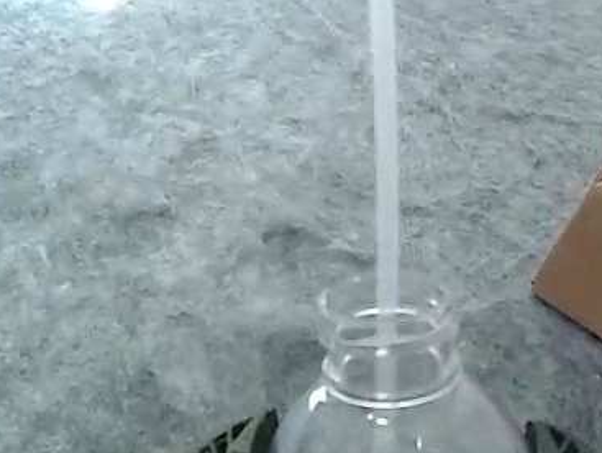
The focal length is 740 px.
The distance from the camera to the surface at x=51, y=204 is 25.6 centimeters.
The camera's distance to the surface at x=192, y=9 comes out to 33.5 centimeters.
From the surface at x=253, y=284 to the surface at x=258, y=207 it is 3.3 centimeters.
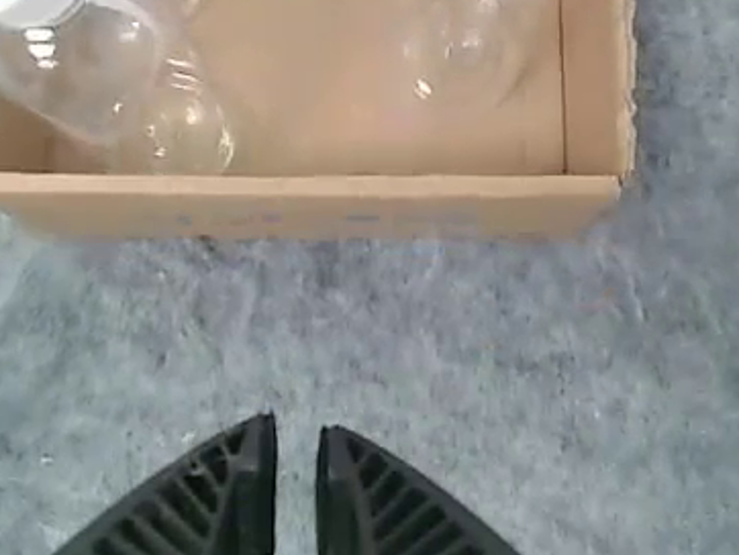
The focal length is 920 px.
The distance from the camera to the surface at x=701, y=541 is 25.9 centimeters.
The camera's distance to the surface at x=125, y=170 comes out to 24.3 centimeters.
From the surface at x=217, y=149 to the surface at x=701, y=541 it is 18.2 centimeters.
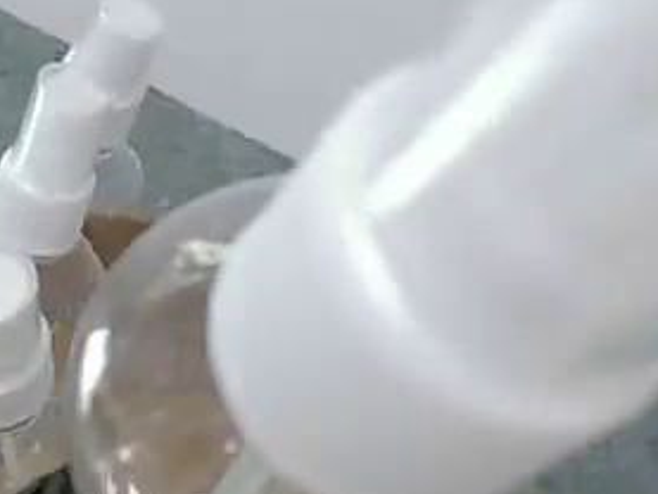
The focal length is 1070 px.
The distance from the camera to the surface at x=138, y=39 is 26.7 centimeters.
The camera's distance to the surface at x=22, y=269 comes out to 19.3 centimeters.
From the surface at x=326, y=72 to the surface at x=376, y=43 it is 2.9 centimeters.
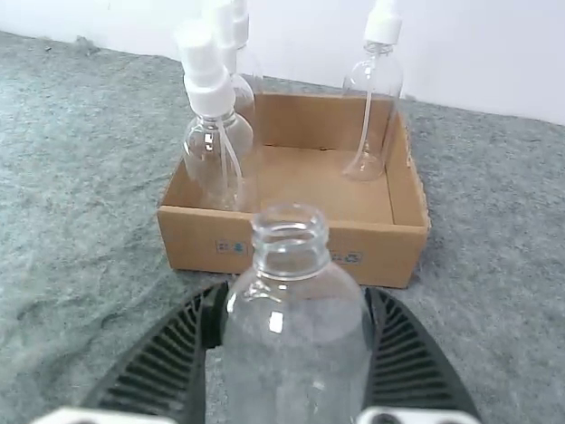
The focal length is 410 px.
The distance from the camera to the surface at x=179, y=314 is 10.9 centimeters.
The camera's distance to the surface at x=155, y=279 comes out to 27.7 centimeters.
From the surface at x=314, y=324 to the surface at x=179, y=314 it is 3.6 centimeters.
